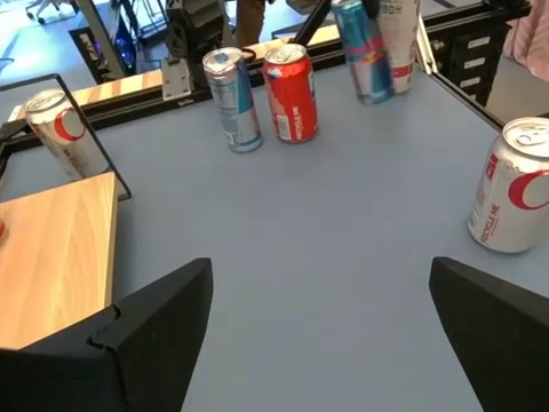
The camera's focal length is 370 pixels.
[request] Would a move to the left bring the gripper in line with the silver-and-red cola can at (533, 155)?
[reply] No.
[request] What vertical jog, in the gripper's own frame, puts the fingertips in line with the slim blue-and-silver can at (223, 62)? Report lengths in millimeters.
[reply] It's 70 millimeters up.
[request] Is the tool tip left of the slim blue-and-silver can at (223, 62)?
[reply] No.
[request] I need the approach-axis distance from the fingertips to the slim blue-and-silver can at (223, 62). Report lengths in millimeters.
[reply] I'd say 399 millimeters.
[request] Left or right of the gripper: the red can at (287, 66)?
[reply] I'm going with left.
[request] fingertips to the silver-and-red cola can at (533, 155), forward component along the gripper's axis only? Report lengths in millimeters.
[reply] About 190 millimeters along the axis.
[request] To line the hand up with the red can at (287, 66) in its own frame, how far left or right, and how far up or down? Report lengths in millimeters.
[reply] Go 11 millimeters left and 65 millimeters up.
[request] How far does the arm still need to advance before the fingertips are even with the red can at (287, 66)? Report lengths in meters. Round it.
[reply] 0.40 meters or so.
